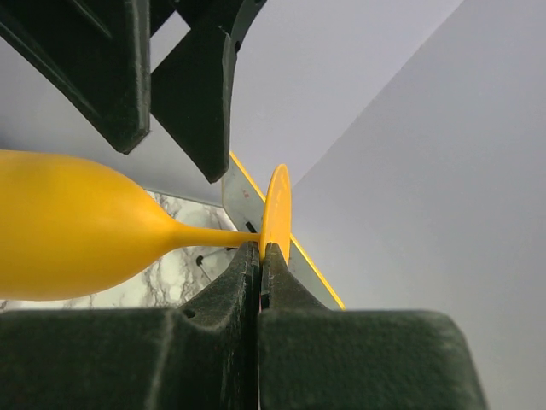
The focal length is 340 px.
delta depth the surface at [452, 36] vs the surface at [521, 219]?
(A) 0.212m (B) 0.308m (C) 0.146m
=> C
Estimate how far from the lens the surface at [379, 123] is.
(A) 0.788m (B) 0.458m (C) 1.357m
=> A
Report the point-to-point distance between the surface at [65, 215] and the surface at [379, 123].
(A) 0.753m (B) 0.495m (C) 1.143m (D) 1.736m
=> A
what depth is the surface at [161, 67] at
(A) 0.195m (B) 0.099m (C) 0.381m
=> A
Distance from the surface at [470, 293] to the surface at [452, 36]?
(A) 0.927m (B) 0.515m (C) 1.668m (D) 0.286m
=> B
